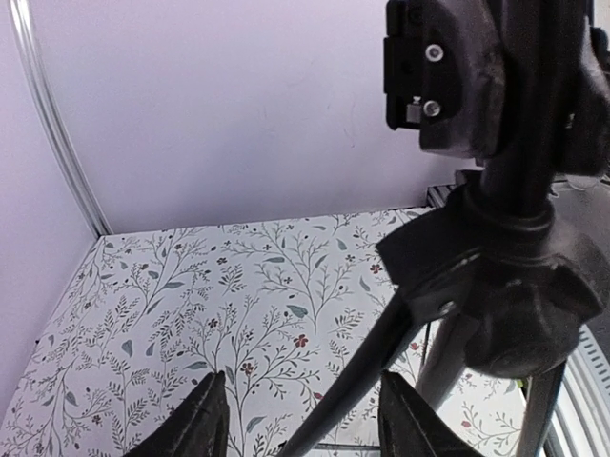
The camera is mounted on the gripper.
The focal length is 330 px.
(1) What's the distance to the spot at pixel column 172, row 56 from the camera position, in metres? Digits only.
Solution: 0.465
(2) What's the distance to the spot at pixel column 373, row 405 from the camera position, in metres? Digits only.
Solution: 0.313
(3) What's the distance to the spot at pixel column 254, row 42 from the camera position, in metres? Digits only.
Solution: 0.460
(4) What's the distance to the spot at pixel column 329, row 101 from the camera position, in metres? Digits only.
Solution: 0.525
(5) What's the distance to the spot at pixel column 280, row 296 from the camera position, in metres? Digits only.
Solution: 0.454
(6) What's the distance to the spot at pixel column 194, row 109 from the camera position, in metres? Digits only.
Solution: 0.523
